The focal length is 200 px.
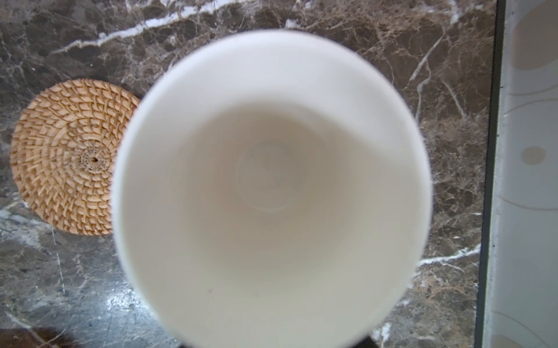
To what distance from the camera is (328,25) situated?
15.5 centimetres

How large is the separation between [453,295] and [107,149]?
316 millimetres

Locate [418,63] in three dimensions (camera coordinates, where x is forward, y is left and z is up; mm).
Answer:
(163, -117, 85)

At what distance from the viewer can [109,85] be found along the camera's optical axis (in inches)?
5.56

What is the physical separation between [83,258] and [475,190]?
0.334 m

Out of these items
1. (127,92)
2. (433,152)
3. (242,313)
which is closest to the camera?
(242,313)

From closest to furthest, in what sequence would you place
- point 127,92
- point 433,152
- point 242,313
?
point 242,313, point 127,92, point 433,152

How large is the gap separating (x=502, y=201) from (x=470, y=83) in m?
0.154

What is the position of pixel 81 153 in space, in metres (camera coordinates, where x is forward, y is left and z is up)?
(0.143, 0.144, 0.013)

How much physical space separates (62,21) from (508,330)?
0.510 meters

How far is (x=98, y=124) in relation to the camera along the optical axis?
0.142 m

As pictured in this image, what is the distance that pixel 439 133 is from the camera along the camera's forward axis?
169 millimetres

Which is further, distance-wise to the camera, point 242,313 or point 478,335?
point 478,335

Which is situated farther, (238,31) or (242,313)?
(238,31)

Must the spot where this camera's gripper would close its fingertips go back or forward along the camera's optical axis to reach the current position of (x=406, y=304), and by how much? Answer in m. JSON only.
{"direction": "forward", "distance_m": 0.083}

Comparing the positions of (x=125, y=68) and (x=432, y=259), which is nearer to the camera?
(x=125, y=68)

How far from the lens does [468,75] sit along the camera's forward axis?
0.168 meters

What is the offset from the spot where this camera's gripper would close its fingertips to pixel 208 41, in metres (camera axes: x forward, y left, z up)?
(0.053, 0.053, 0.144)

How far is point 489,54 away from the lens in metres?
0.168

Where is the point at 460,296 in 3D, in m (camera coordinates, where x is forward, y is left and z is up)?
(0.182, -0.170, -0.108)

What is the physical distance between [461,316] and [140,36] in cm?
35.5

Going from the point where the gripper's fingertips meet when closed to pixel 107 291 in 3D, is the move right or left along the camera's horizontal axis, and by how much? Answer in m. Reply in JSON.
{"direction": "left", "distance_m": 0.136}

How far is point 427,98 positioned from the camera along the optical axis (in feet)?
0.545

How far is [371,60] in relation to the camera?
0.160 meters

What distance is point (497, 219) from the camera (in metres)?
0.233

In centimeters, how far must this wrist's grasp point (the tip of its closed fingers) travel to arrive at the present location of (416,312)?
16.8

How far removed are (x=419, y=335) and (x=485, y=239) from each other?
0.341 ft
